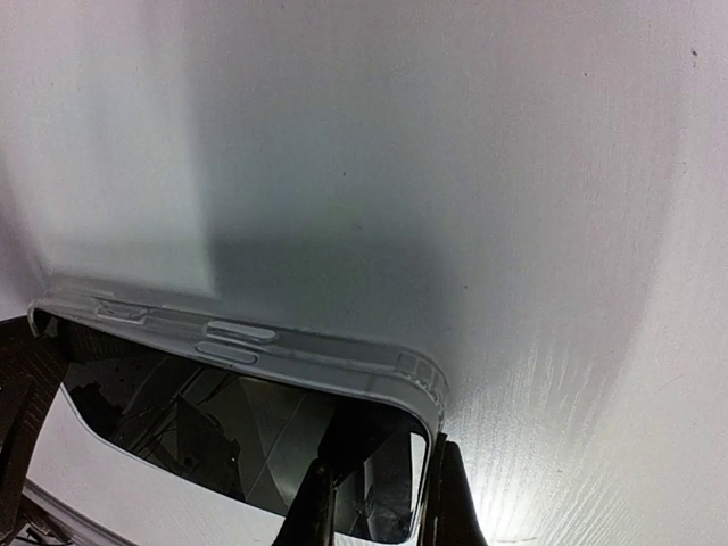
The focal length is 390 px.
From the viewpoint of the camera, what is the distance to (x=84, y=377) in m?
0.11

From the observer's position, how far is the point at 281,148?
0.252 ft

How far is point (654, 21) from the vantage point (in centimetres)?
4.8

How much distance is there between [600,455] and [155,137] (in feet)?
0.49

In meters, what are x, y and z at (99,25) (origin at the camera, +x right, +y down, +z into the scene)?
(-0.066, -0.064, 0.072)

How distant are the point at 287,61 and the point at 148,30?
0.04m

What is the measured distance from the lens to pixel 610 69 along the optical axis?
0.182 feet

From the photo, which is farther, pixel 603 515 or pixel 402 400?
pixel 603 515

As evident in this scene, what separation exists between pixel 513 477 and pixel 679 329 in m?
0.07

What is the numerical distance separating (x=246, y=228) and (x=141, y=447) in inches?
3.93

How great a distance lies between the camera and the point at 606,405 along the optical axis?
3.34 inches

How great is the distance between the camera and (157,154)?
0.08m

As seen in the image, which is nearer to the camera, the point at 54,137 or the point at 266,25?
the point at 266,25

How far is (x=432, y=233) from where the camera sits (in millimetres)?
78

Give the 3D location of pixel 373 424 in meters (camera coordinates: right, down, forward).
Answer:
(0.004, 0.034, 0.084)

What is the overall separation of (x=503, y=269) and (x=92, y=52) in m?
0.12

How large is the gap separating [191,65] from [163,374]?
0.267 feet

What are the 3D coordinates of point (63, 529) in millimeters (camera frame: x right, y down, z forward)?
(-339, 296, 296)

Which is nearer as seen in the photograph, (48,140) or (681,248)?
(681,248)

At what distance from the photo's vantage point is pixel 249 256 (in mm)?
90

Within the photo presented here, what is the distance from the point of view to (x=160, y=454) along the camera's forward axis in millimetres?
119
